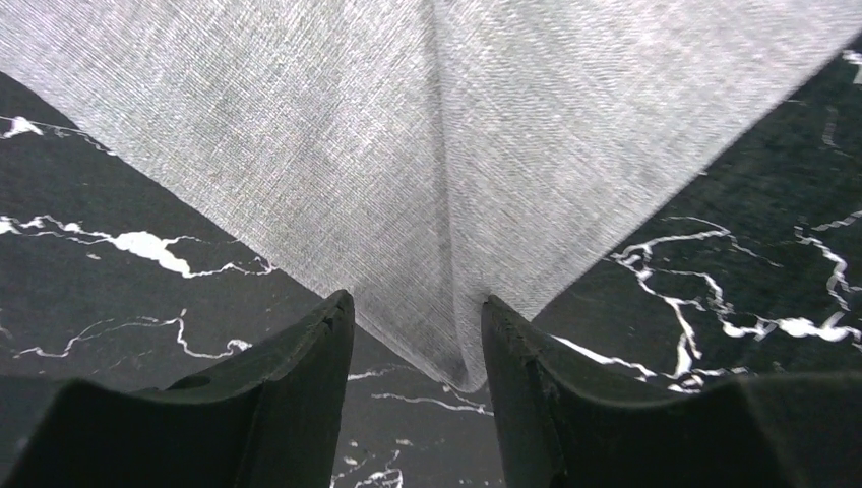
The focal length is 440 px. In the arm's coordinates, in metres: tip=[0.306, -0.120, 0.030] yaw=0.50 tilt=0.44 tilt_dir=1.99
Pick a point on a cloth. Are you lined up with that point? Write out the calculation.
Cloth: pixel (429, 146)
Where the gripper would land: (415, 282)
Gap right in the picture: about 0.005 m
Gap up in the picture: about 0.050 m
Picture right, in the arm's axes = (cos(yaw), sin(yaw)) = (cos(0.50), sin(0.50)) = (0.878, 0.479)
Picture up, in the arm's axes = (-sin(yaw), cos(yaw)) = (-0.479, 0.878)
Move = gap right * picture right + gap up * picture up = 0.005 * (0.878, 0.479) + 0.050 * (-0.479, 0.878) = (-0.020, 0.046) m
New position = tip + move = (0.306, -0.120) + (-0.020, 0.046) = (0.286, -0.074) m
Length of the move = sqrt((-0.020)^2 + 0.046^2) = 0.050 m
Lined up (within 0.02 m)? 0.050 >= 0.02, so no
